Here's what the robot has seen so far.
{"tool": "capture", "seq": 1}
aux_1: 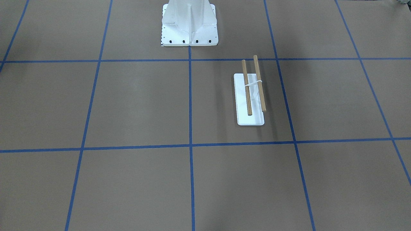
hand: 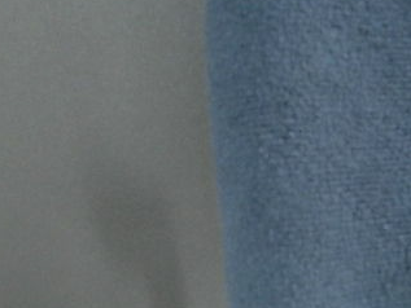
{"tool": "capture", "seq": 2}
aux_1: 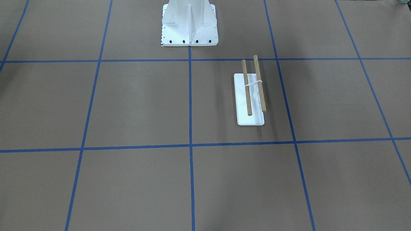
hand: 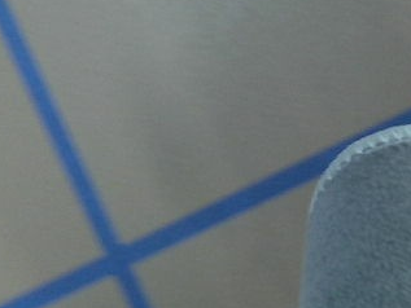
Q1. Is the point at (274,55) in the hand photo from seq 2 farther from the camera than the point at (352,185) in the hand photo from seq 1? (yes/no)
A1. Yes

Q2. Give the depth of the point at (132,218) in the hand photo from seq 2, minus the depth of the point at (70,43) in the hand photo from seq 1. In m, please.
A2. 0.101m

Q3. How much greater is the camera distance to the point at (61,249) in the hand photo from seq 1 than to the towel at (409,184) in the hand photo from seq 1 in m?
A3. Roughly 0.033m

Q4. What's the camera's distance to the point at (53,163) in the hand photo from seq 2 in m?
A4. Roughly 0.301m

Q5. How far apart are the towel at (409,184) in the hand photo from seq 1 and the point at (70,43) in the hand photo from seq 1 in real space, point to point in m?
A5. Roughly 0.108m

